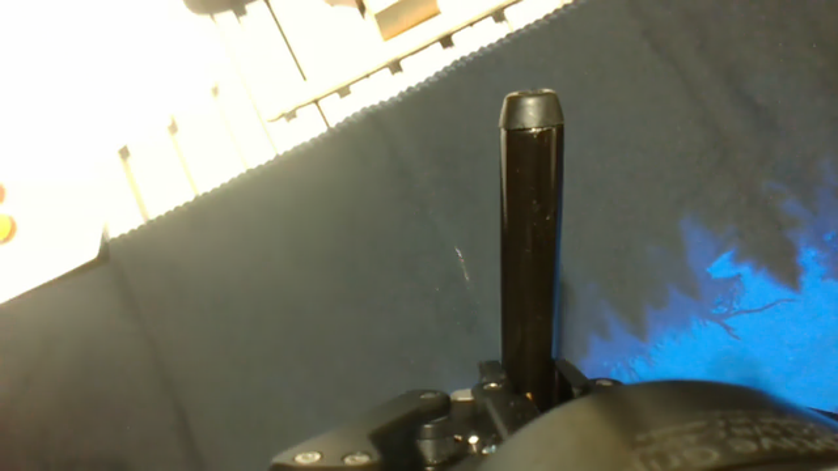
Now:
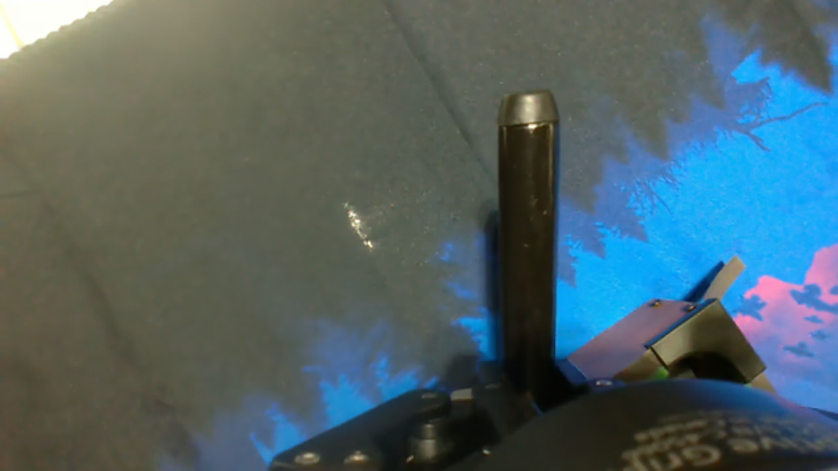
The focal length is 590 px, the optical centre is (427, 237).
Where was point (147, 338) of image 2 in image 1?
[214, 456]
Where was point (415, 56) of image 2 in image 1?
[438, 243]
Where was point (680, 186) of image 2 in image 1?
[656, 365]
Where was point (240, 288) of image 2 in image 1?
[287, 422]
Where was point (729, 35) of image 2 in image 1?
[706, 237]
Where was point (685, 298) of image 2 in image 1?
hidden
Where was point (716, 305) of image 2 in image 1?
out of view
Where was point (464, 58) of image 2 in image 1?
[476, 245]
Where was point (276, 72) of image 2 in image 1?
[330, 251]
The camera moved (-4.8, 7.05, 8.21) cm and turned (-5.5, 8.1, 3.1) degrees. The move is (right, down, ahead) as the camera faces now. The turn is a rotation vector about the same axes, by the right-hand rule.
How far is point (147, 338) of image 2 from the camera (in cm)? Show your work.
Match in image 1: (214, 456)
Lens distortion: small
Without the rotation = (214, 456) rotated by (5.5, -8.1, -3.1) degrees = (134, 418)
Parallax in y = 418 - 338 = 80 px
Pixels from centre = 418 - 237 = 181 px
Depth = (focal length * move down - pixels from centre * move ahead) / parallax = (590 * 7.05 - 181 * 8.21) / 80 = (4159.5 - 1486.01) / 80 = 2673.49 / 80 = 33.4 cm
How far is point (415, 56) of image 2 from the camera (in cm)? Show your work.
Match in image 1: (438, 243)
Lens distortion: small
Without the rotation = (438, 243) rotated by (5.5, -8.1, -3.1) degrees = (353, 188)
Parallax in y = 188 - 56 = 132 px
Pixels from centre = 188 - 237 = -49 px
Depth = (focal length * move down - pixels from centre * move ahead) / parallax = (590 * 7.05 - (-49) * 8.21) / 132 = (4159.5 - (-402.29)) / 132 = 4561.79 / 132 = 34.6 cm
